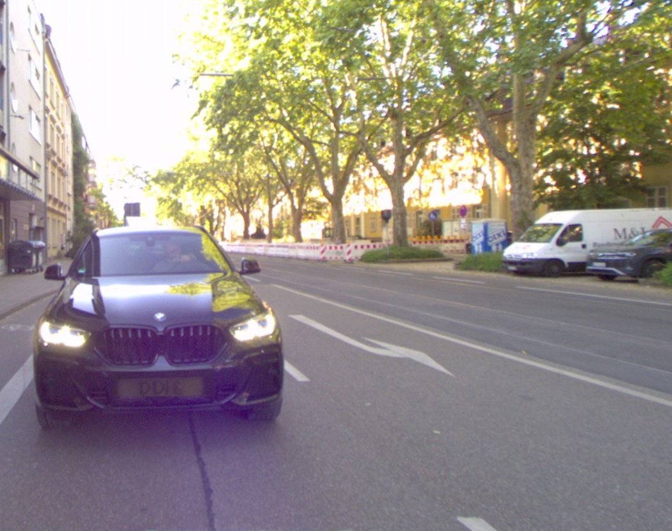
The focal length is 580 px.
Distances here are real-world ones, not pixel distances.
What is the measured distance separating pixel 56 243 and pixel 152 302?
3780cm

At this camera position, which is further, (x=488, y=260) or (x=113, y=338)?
(x=488, y=260)

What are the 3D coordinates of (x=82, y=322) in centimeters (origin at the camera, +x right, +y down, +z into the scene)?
(-194, 45, 415)

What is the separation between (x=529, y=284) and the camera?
21469 mm

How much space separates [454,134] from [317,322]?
35.6m

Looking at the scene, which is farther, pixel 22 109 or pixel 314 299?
pixel 22 109

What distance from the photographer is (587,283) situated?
2196cm

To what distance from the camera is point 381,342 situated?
31.5 ft

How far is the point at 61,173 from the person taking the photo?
40.8 m

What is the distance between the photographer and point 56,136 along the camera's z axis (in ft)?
126

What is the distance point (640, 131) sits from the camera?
32836mm

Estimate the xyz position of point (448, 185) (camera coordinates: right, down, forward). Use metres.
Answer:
(8.41, -6.88, 55.02)

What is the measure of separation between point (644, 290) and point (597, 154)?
17162 millimetres

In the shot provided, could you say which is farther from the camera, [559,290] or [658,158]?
[658,158]

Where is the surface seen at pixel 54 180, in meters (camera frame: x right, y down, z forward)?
(-19.80, -5.97, 37.36)

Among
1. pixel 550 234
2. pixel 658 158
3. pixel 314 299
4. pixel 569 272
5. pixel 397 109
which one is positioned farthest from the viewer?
pixel 397 109

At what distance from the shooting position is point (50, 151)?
34643mm

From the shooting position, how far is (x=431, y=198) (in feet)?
190

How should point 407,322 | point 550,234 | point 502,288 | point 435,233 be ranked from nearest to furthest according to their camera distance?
point 407,322
point 502,288
point 550,234
point 435,233

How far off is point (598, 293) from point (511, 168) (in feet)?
31.5

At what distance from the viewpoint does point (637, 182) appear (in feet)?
119

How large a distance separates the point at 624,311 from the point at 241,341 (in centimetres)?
1165

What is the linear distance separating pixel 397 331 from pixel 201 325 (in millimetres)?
6788
